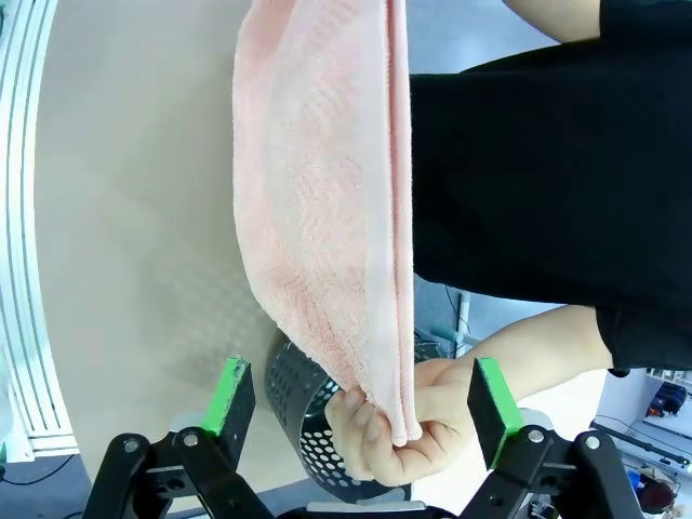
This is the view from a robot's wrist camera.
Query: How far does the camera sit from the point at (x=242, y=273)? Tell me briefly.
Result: The distance from the camera to the point at (x=242, y=273) is 22.5 inches.
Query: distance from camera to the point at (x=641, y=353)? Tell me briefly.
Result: The camera sees the point at (x=641, y=353) at a depth of 15.8 inches.
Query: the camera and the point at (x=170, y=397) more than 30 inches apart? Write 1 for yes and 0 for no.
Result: 0
